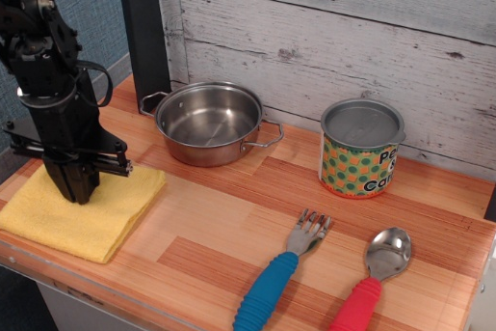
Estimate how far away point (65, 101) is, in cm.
41.4
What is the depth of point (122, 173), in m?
0.464
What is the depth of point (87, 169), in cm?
46.4
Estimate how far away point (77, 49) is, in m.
0.428
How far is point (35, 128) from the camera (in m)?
0.459
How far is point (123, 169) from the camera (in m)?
0.460
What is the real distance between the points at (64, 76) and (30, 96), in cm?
2.7
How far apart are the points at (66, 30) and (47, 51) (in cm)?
2.3
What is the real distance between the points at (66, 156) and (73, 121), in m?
0.040
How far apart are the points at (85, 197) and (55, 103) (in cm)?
10.3
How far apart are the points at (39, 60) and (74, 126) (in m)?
0.065
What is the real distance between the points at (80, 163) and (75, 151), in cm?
1.1
